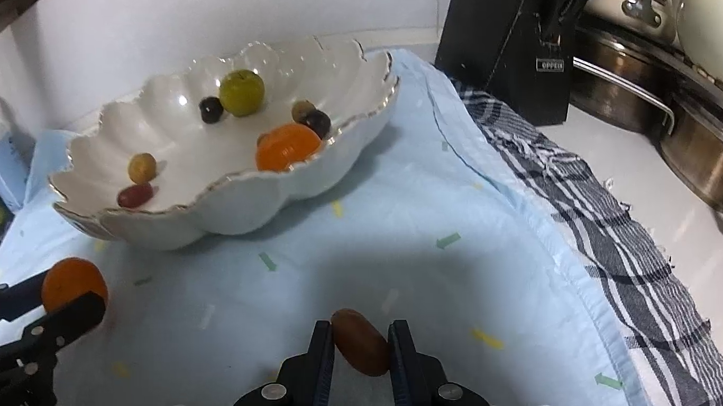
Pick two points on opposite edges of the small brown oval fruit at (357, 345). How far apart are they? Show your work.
True size ≈ 1.7 cm
Endpoints: (345, 358), (375, 328)
Size in the image = √((375 - 345)² + (358 - 328)²) = 42 px
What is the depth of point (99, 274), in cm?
15.0
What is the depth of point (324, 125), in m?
0.246
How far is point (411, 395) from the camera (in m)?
0.076
